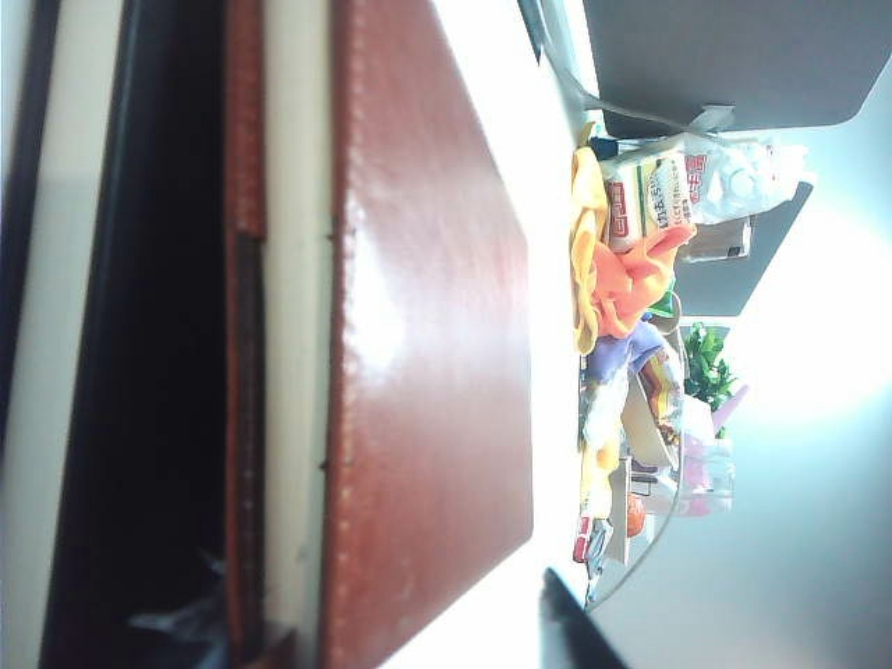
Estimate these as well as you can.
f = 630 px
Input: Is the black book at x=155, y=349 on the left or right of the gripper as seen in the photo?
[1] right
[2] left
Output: 2
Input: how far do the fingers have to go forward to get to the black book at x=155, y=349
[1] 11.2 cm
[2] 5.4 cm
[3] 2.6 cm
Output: 3
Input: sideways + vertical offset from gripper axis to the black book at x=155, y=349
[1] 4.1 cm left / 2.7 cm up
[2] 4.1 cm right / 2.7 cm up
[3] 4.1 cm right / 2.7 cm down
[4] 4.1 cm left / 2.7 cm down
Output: 1
